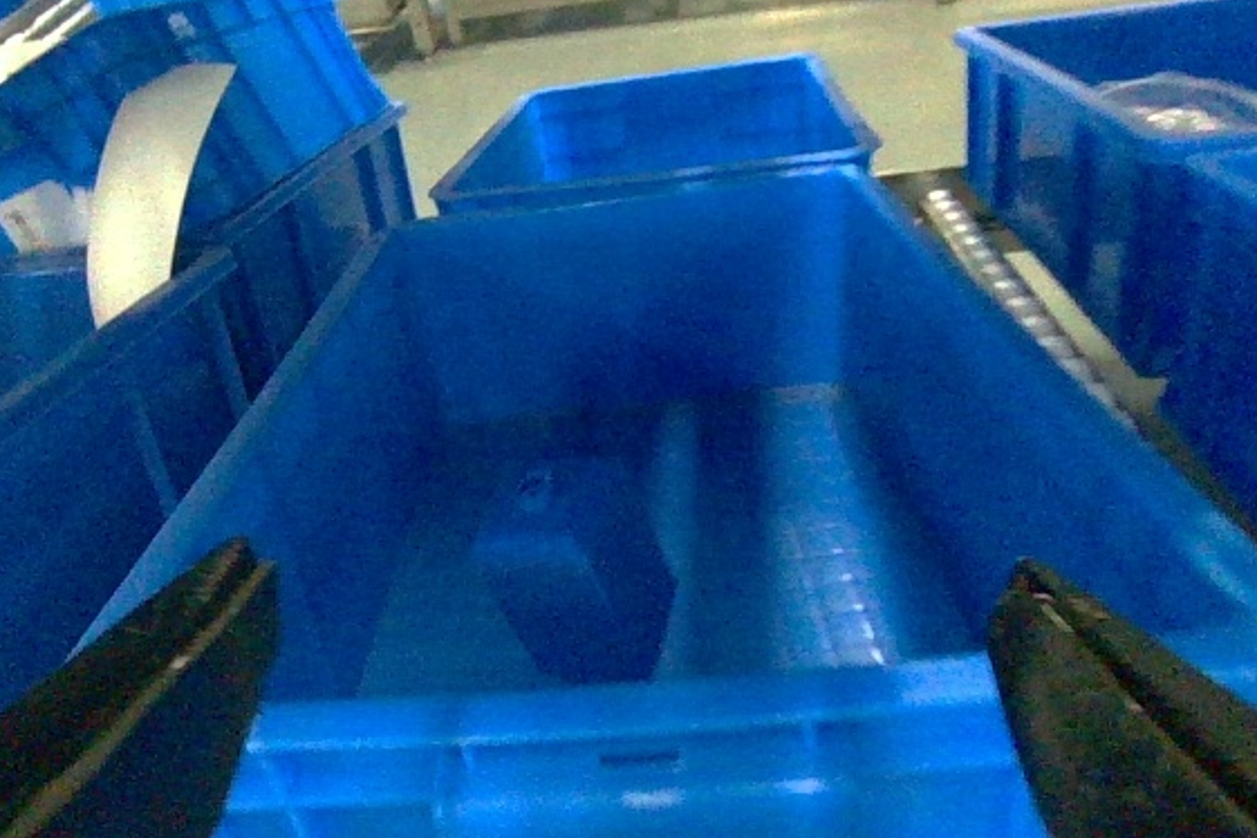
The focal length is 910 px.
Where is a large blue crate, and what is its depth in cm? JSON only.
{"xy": [841, 632], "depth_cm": 44.6}
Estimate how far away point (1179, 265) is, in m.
0.525
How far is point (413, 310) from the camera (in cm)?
60.5
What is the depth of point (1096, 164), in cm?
62.9
